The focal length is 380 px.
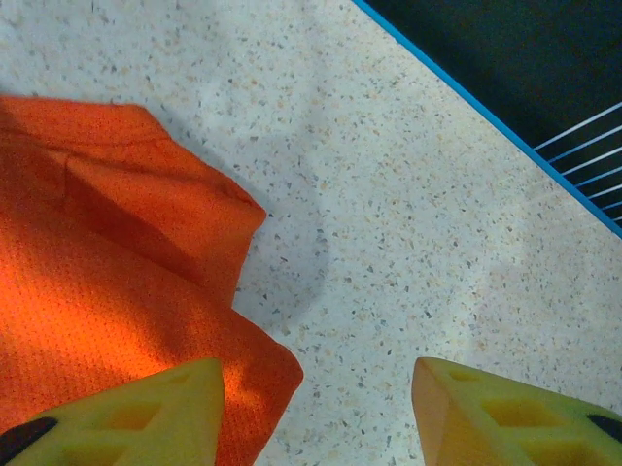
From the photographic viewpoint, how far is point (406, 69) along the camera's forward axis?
248 millimetres

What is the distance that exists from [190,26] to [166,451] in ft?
0.603

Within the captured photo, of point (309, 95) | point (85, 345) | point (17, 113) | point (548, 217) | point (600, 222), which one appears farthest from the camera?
point (600, 222)

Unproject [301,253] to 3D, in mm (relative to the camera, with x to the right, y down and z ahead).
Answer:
(-5, 8, 174)

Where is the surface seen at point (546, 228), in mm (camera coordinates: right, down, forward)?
(168, -6, 271)

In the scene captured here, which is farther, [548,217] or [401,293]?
[548,217]

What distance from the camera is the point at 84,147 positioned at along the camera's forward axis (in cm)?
12.8

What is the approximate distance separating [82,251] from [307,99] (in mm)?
140

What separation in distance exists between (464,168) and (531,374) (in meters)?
0.131

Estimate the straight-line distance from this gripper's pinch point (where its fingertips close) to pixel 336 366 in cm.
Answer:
7.7

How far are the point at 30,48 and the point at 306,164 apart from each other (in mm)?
120

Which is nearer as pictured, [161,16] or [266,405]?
[266,405]

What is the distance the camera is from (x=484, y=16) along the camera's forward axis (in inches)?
9.81

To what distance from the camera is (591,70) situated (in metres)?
0.253

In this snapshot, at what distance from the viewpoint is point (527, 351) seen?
225mm

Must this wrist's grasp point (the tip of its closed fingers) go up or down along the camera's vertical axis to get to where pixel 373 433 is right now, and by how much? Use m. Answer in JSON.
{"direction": "down", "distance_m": 0.051}

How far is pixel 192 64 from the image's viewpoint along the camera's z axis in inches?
6.90

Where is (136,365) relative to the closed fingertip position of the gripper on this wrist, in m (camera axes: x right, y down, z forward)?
(-0.047, -0.001, 0.006)

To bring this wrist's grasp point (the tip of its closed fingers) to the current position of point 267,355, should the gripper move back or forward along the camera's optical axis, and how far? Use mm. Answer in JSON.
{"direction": "forward", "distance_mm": 21}

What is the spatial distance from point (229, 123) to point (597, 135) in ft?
0.918

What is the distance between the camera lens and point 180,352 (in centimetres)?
10.3

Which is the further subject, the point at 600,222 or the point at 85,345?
the point at 600,222

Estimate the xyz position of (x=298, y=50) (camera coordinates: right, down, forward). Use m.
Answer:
(-0.007, -0.102, 0.208)

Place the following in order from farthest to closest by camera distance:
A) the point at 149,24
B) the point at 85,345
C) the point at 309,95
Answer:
the point at 309,95 → the point at 149,24 → the point at 85,345

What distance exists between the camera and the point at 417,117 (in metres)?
0.239

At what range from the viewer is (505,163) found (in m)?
0.269

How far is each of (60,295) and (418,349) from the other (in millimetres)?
155
